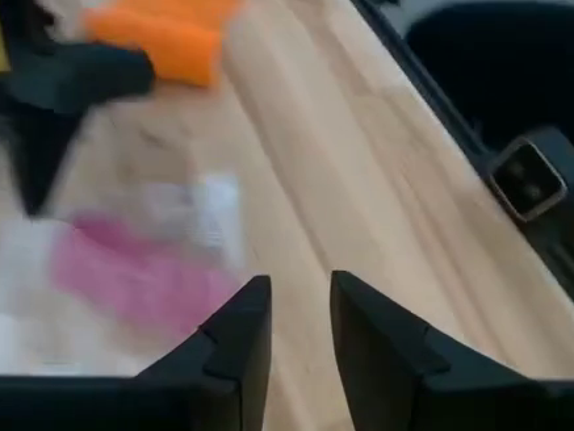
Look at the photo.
How long would a straight line from point (x=124, y=317) to point (x=7, y=45) be (m)? Tell me briefly.
Approximately 0.152 m.
Say the depth of point (x=367, y=262). Measure in m. Tell me briefly.
0.276 m, roughly.
Find the depth of point (x=7, y=45). Measure in m. Answer in a sentence.
Point (x=7, y=45) sits about 0.165 m away.
I want to know how far point (x=430, y=258) is from point (x=92, y=3). Measure in m. Tell me briefly.
Estimated: 0.347 m.
I'd like the distance from the camera to point (x=124, y=317). Measure in m. Answer in a sentence.
It's roughly 0.244 m from the lens.
